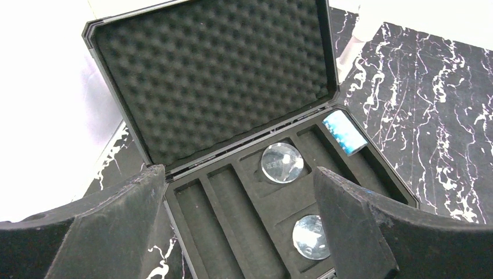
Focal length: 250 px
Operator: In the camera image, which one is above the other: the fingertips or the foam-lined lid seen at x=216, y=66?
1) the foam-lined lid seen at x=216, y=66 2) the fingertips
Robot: 1) the foam-lined lid seen at x=216, y=66
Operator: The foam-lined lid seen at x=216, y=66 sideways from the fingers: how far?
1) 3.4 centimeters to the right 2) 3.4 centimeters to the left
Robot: 2) 3.4 centimeters to the left
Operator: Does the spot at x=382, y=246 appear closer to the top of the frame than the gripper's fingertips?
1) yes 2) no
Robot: 2) no
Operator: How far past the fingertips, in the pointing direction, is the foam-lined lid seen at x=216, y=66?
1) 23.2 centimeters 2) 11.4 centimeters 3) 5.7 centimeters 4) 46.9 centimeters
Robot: 1) 23.2 centimeters
